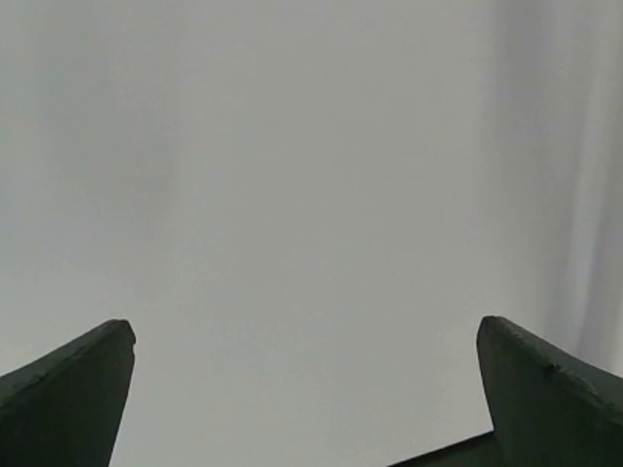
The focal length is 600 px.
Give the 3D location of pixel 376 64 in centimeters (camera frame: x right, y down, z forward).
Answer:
(3.8, -9.8, 35.0)

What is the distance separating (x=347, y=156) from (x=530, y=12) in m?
0.188

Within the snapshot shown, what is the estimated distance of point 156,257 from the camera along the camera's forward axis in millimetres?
290

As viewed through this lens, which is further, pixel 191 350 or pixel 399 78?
pixel 399 78

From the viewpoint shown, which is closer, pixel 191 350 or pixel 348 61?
pixel 191 350

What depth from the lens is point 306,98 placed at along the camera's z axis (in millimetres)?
325

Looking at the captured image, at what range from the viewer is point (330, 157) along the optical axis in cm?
34.2

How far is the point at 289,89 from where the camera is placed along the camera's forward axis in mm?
318

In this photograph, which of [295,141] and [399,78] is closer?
[295,141]

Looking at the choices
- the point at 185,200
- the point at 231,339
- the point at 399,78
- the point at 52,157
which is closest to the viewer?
the point at 52,157

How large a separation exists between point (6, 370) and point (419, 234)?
0.253m

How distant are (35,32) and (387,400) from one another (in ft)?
0.992

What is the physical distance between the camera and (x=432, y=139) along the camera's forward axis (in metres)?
0.387

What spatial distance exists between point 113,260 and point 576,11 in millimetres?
386

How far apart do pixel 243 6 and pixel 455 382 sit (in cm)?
30.5

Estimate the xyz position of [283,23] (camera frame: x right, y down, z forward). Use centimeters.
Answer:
(-1.4, -10.7, 30.9)

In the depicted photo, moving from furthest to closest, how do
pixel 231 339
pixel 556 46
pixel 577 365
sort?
1. pixel 556 46
2. pixel 231 339
3. pixel 577 365

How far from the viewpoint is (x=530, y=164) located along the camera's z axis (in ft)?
1.485

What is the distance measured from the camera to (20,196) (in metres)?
0.250

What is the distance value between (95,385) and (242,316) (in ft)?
0.667

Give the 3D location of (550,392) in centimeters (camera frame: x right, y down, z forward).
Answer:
(4.1, 2.8, 10.2)

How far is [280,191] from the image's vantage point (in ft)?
1.067

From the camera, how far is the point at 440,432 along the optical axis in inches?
17.65
